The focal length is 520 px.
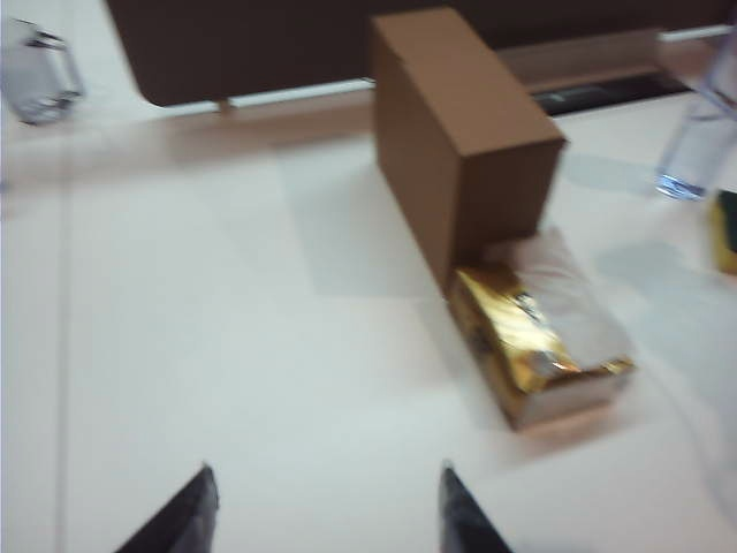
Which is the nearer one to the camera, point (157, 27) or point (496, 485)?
point (496, 485)

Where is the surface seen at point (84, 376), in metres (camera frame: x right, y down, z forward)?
(-0.257, 0.086, 0.460)

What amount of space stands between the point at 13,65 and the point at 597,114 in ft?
2.496

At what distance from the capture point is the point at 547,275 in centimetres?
46.6

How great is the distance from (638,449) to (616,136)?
45.6 cm

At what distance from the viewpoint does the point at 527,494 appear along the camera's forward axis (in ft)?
1.327

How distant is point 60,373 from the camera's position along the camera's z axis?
0.460 metres

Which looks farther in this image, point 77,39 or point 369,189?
point 77,39

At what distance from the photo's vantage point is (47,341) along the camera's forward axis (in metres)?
0.480

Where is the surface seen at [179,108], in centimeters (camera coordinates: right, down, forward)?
(-27.5, -23.3, 72.4)

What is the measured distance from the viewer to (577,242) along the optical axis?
585 millimetres

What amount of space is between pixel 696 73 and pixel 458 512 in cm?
97.4

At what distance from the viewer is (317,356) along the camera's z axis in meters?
0.479

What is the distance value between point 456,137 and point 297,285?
22.2cm

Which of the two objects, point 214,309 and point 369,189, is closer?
point 214,309

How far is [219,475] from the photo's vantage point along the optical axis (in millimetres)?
408

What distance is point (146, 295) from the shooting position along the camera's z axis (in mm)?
517
